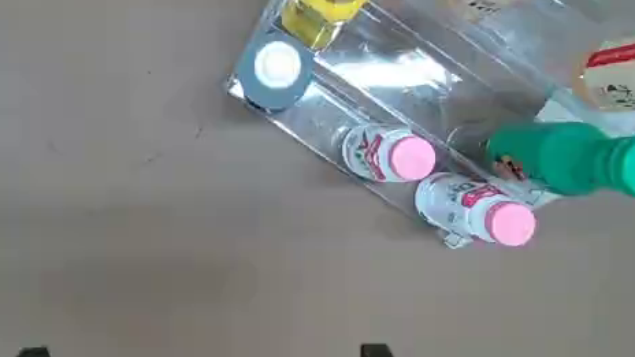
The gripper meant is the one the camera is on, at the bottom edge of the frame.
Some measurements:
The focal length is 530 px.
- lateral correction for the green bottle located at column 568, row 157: right
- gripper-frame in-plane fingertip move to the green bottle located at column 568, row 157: right 11.0 inches / up 1.1 inches
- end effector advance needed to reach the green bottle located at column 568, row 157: 11.2 inches
